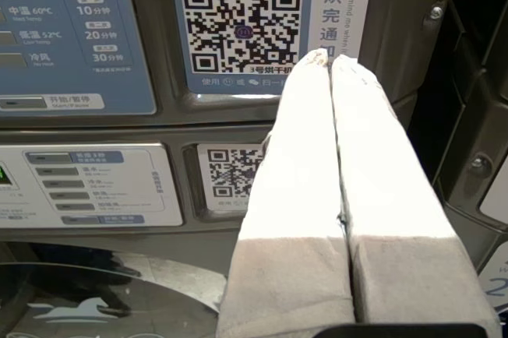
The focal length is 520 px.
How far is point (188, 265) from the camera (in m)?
0.496
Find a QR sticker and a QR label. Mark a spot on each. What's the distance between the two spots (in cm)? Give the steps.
QR sticker: at (241, 16), depth ≈ 26.6 cm
QR label: at (228, 160), depth ≈ 35.6 cm
Difference in the image plane ≈ 8.6 cm
Depth difference = 35.6 - 26.6 = 9.0 cm
Distance = √(difference in the image plane² + depth difference²) = √(8.6² + 9.0²) = 12.4 cm
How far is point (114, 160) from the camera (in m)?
0.344
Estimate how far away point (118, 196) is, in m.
0.374
